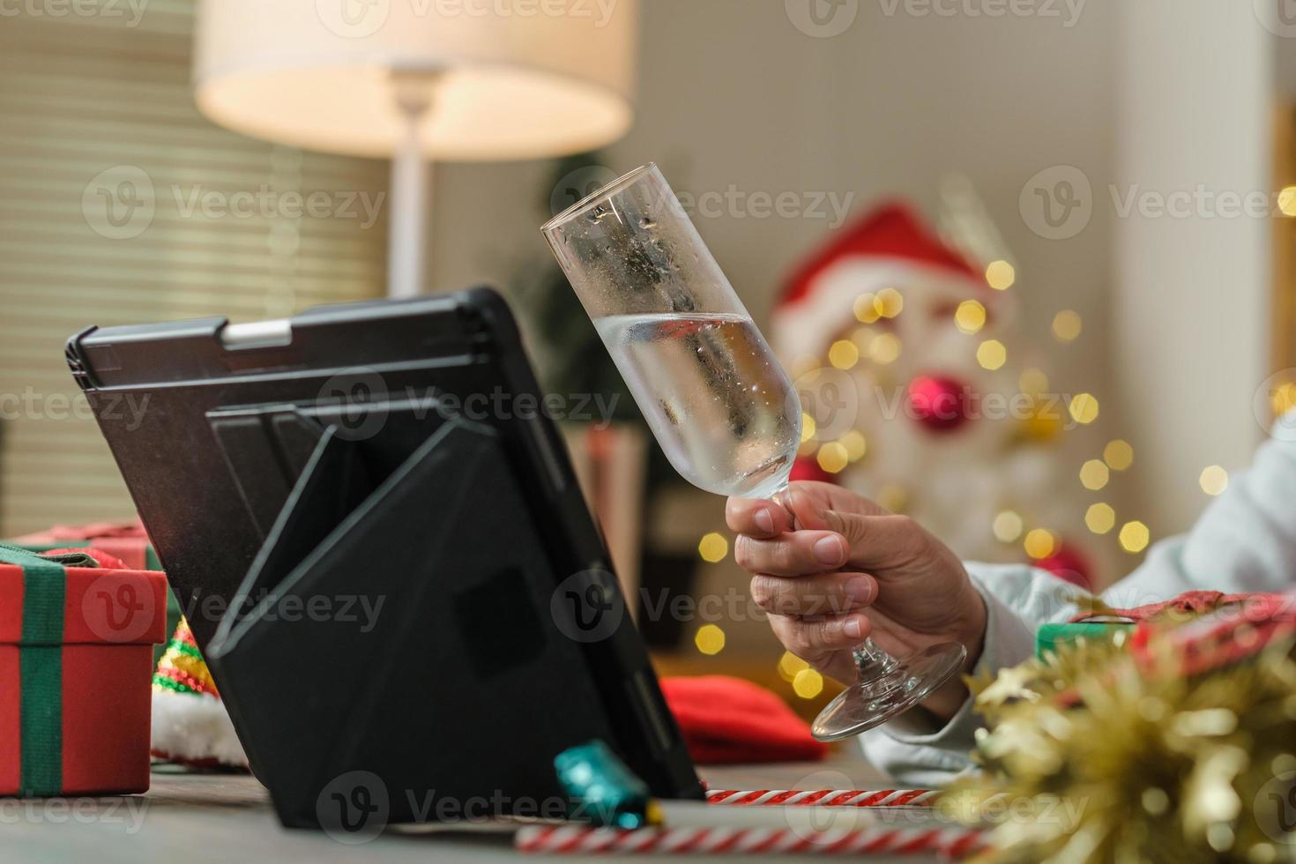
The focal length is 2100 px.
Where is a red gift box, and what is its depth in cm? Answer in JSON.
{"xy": [97, 538], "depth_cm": 102.1}
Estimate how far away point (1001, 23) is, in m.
2.776
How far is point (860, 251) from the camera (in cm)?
230.5
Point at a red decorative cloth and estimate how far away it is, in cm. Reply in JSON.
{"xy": [738, 722], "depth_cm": 104.3}
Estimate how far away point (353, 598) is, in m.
0.710
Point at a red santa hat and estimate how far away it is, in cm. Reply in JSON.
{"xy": [863, 273], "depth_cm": 226.5}
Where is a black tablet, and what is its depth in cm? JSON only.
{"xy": [383, 554], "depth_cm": 71.0}
